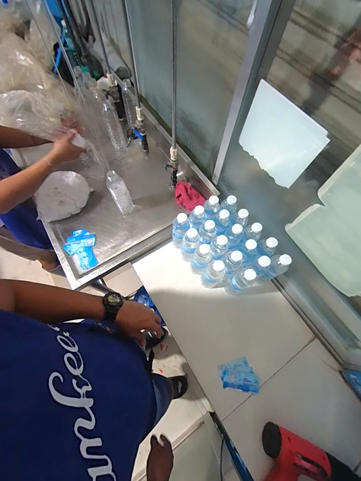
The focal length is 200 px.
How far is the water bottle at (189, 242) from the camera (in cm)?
68.7
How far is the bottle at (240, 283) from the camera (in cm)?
64.7
